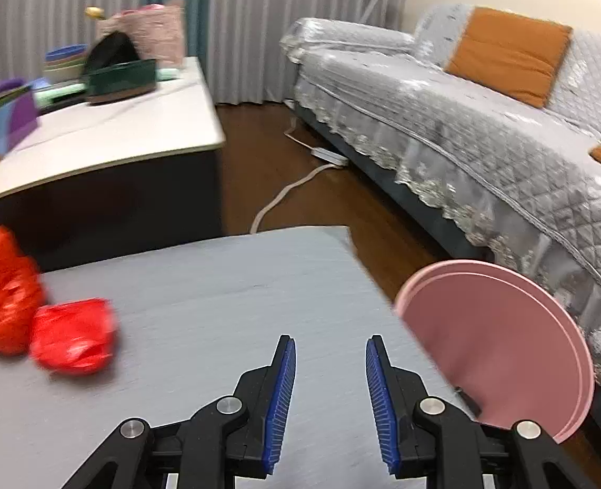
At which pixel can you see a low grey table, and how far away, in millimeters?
(206, 289), 264 millimeters

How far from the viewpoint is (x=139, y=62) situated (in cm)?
46.1

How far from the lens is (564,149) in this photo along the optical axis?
411mm

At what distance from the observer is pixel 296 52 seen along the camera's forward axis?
1.413 m

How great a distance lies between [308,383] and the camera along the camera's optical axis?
7.93 inches

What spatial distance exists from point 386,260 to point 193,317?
0.638 metres

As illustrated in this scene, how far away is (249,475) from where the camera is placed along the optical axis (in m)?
0.061

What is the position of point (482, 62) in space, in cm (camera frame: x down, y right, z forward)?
(-75.8, 71.5, 101.5)

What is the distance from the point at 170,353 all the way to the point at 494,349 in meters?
0.426

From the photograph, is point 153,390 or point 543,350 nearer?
point 153,390

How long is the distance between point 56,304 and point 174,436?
0.822ft

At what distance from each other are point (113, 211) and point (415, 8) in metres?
2.309

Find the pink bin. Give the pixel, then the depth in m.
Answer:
(500, 342), 0.384 m

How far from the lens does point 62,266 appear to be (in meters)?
0.267

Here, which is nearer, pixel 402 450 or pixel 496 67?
pixel 402 450

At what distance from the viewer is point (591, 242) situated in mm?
359

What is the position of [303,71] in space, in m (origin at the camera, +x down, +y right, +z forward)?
(-0.839, 0.000, 1.421)

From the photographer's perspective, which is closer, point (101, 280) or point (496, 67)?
point (101, 280)

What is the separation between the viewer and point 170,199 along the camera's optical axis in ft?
0.915
